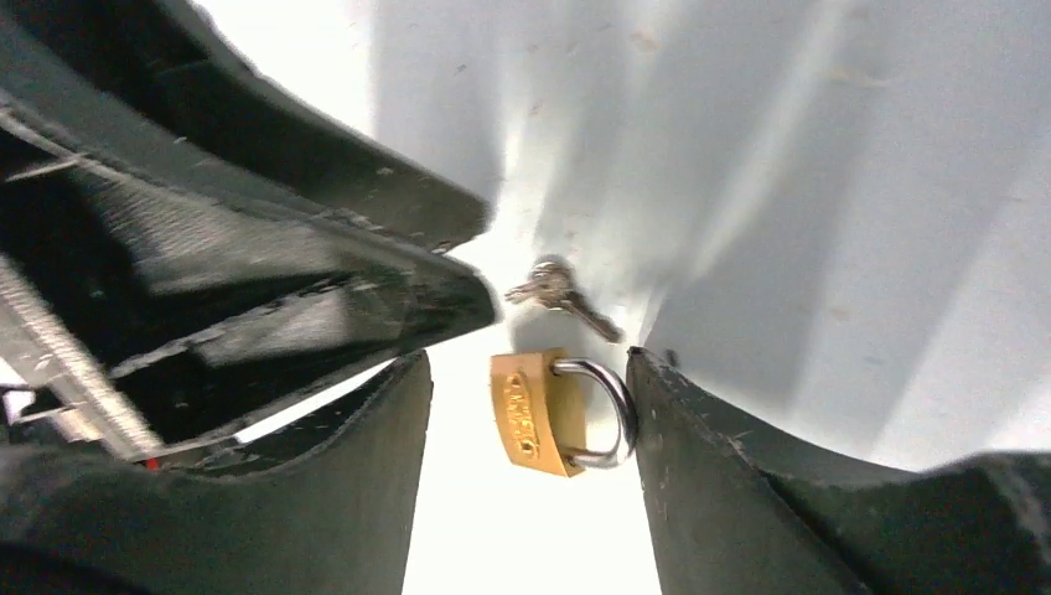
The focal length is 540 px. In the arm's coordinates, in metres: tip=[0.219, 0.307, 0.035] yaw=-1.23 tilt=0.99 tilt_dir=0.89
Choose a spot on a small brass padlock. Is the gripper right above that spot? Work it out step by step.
Small brass padlock: at (537, 410)
Going straight down, the gripper lands at: (541, 357)
Offset right in the image ~ 0.000 m
Offset up in the image ~ -0.016 m
Image right, in the arm's axes = (cos(yaw), sin(yaw)) = (cos(-1.23), sin(-1.23)) = (0.334, -0.942)
Image up, in the arm's axes = (-sin(yaw), cos(yaw)) = (0.942, 0.334)
Move = offset right * image right + offset up * image up = 0.000 * (0.334, -0.942) + (-0.016) * (0.942, 0.334) = (-0.015, -0.005) m
New position = tip + move = (0.219, 0.307) + (-0.015, -0.005) = (0.204, 0.302) m
Distance to move = sqrt((-0.015)**2 + (-0.005)**2) = 0.016 m
Lined up (within 0.02 m)? 0.016 < 0.02, so yes
